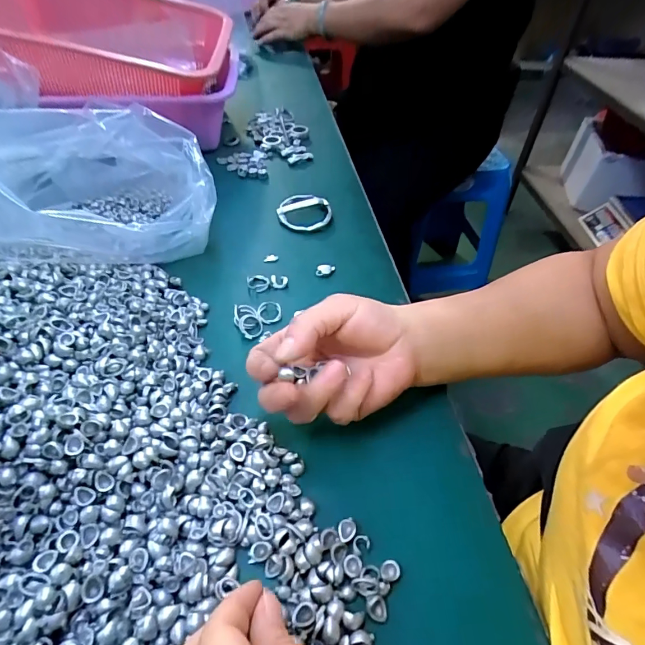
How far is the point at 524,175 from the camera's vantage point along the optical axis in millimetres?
1442

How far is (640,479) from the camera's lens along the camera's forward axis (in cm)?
19.1

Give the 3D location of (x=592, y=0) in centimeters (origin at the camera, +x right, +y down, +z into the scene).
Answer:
(73.0, -87.1, 116.4)

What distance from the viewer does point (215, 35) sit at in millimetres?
683

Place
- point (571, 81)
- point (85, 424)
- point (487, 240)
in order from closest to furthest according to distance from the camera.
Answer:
point (85, 424), point (487, 240), point (571, 81)

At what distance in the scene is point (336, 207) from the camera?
1.671ft

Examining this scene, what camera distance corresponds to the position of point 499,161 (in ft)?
3.287

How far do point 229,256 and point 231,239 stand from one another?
0.022 m

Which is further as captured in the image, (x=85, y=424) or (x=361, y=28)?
(x=361, y=28)

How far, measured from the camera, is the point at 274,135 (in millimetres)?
600

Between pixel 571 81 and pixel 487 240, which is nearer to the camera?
pixel 487 240

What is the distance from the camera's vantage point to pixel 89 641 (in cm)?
20.9

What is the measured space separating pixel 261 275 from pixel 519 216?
1319 millimetres

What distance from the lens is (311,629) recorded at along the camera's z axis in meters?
0.218

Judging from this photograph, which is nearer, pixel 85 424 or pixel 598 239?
pixel 85 424

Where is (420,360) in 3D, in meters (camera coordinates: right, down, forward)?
(0.067, 0.026, 0.294)

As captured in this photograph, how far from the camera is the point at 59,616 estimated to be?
0.687 feet

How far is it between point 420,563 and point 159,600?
144mm

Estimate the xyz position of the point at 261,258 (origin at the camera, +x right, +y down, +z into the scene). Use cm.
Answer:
(-6.2, -6.5, 43.7)

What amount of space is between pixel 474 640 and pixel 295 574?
9.8 centimetres

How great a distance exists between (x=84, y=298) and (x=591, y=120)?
149.1cm

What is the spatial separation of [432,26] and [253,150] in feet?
1.137

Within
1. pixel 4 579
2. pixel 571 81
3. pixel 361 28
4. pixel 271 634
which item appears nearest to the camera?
pixel 271 634
